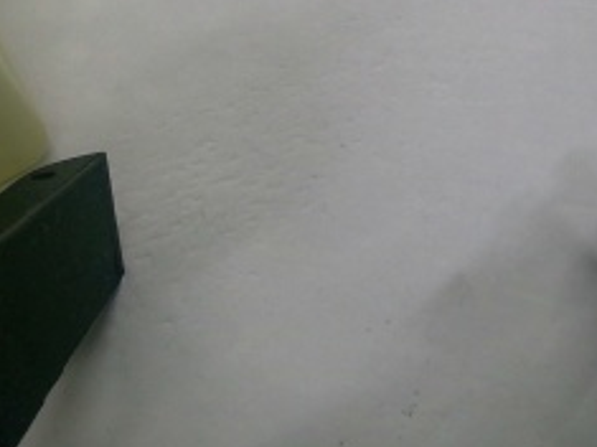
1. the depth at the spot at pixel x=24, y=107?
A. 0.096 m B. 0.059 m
A. 0.096 m
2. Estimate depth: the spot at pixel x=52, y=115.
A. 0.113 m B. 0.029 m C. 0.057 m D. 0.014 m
A. 0.113 m
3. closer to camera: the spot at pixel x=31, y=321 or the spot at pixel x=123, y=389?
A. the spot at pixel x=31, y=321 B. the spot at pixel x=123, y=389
A. the spot at pixel x=31, y=321
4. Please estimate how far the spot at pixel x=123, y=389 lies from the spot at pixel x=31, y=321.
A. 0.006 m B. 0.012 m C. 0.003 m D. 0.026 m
D. 0.026 m
